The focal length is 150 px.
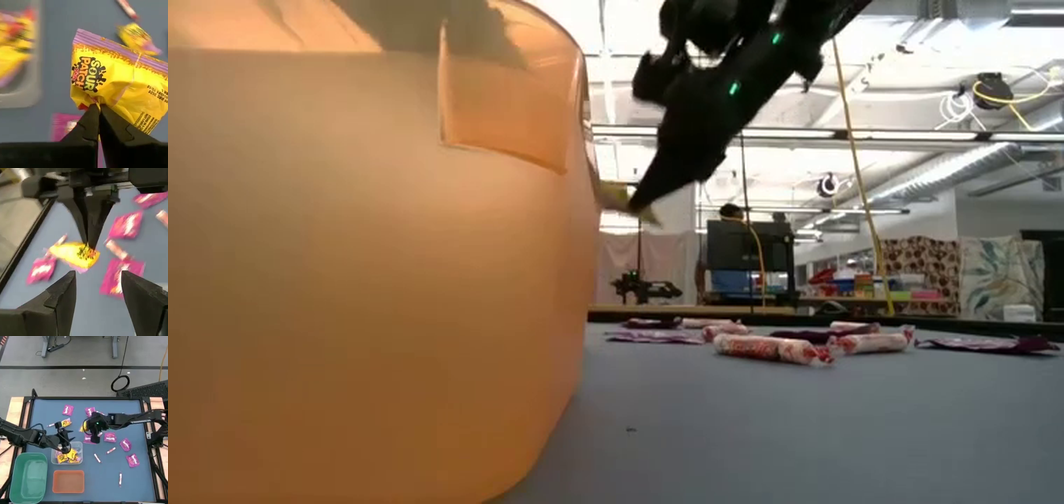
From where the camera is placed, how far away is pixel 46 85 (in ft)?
0.789

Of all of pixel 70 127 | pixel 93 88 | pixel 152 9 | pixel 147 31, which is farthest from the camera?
pixel 152 9

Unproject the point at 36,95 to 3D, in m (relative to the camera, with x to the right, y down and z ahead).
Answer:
(-0.073, 0.017, 0.233)

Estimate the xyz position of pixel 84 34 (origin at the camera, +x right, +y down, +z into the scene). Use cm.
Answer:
(0.0, -3.3, 10.2)

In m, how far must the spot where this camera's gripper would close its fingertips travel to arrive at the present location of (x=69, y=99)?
0.129

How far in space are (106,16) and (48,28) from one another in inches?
4.57

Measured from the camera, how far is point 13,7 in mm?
272

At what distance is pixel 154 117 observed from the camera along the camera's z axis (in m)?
0.100

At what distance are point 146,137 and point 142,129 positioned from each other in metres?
0.042

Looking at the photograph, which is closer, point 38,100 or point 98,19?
point 38,100

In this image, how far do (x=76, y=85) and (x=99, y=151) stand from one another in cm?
14.8

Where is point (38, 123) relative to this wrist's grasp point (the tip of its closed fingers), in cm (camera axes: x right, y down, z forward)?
(-7.7, 3.8, 10.9)

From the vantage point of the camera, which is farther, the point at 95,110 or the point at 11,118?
the point at 11,118

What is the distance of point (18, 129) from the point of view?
213 mm

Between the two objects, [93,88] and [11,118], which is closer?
[93,88]

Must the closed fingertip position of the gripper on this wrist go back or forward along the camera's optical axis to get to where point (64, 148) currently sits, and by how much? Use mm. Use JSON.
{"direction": "back", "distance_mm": 74}

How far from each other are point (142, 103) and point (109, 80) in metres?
0.027

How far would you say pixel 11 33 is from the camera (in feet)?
0.807

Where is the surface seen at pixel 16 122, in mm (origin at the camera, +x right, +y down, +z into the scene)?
(-96, 55, 216)

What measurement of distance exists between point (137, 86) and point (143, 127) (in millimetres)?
30

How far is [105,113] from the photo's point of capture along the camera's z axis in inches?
3.49

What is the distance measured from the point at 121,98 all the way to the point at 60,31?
0.224 m

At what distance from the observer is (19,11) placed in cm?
27.4

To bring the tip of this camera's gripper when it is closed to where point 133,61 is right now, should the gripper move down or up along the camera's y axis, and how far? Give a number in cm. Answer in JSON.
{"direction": "up", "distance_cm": 3.4}

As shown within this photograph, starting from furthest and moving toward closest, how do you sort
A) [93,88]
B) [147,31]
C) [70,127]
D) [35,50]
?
[147,31]
[35,50]
[70,127]
[93,88]

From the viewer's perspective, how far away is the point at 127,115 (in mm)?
97

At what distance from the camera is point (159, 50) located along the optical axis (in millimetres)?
272
